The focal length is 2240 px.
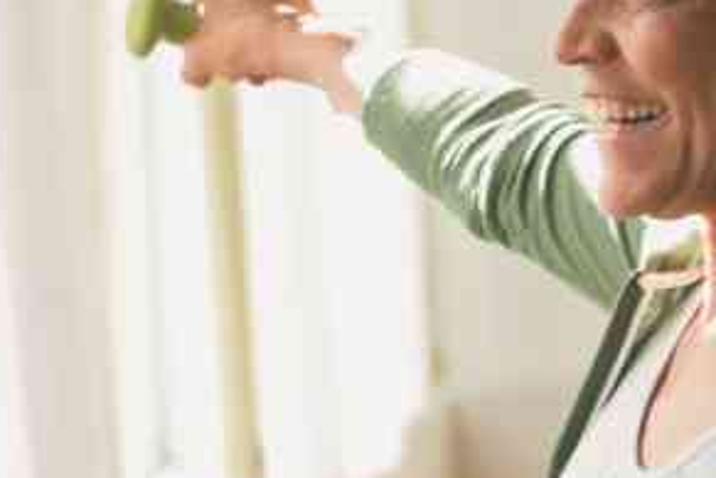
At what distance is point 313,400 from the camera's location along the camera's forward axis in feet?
13.0

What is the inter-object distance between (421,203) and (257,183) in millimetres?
1009

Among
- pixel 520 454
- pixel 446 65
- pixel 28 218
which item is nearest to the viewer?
pixel 446 65

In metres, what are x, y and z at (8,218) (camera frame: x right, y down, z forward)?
(-0.42, -0.03, 2.73)

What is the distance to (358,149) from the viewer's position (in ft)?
14.3

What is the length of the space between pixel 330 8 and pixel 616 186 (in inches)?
113

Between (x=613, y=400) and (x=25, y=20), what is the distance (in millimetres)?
1498

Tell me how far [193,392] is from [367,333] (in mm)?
709

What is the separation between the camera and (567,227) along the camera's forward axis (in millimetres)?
1736

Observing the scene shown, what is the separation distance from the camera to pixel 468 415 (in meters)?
5.21

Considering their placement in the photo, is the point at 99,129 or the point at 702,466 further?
the point at 99,129

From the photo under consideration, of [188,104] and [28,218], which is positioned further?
[188,104]

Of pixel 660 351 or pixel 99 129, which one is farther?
pixel 99 129

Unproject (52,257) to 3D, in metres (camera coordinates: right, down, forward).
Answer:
(-0.38, 0.02, 2.85)

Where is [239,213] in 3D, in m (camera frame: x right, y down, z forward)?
(-0.20, -0.04, 3.80)

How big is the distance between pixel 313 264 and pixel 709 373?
2.64 m

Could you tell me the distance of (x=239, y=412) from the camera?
3.81 metres

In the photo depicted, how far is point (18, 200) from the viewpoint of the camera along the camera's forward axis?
276 cm

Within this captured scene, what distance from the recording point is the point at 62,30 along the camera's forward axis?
9.42 feet

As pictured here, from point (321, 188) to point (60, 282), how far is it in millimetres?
1356

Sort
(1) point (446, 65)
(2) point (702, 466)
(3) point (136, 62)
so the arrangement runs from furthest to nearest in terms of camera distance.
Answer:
(3) point (136, 62) > (1) point (446, 65) > (2) point (702, 466)

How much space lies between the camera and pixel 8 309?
268 centimetres

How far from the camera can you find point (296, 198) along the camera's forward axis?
393 centimetres
